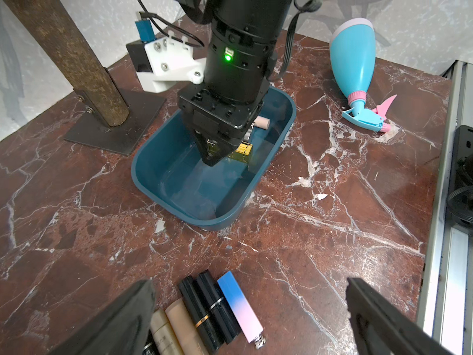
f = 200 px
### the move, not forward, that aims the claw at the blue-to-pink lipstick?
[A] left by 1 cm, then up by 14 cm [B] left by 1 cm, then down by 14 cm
B

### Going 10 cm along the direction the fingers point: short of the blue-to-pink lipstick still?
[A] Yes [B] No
B

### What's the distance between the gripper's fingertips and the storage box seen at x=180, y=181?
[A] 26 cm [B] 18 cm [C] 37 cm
A

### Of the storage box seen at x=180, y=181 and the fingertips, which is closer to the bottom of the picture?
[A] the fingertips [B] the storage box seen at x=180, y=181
A

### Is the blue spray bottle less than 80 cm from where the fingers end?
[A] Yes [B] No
A

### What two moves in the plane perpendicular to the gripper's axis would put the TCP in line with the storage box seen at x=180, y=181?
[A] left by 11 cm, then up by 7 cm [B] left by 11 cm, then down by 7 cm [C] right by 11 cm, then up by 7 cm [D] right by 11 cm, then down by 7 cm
B

